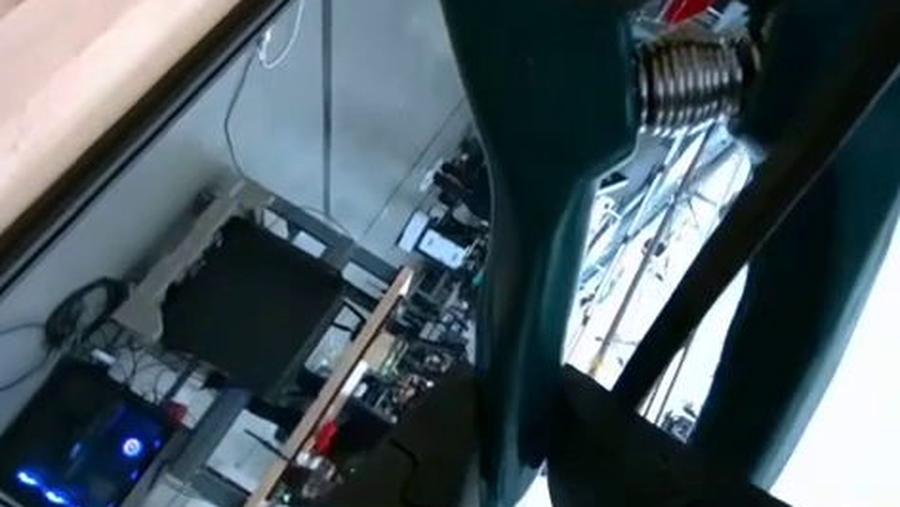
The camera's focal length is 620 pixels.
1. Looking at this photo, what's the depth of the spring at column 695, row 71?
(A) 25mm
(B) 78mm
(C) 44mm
(B)
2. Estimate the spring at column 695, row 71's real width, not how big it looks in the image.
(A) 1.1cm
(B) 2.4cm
(A)
